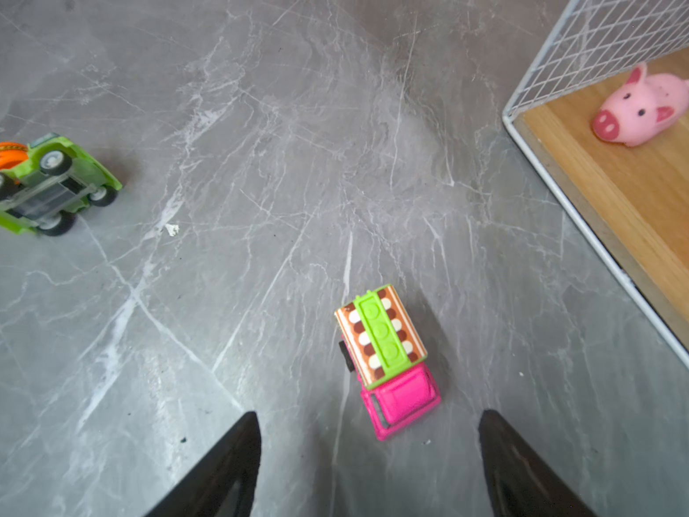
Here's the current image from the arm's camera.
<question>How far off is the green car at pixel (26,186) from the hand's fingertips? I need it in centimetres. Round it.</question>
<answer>approx. 17 centimeters</answer>
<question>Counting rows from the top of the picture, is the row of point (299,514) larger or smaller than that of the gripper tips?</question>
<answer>larger</answer>
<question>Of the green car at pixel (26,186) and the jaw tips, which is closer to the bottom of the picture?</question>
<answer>the jaw tips</answer>
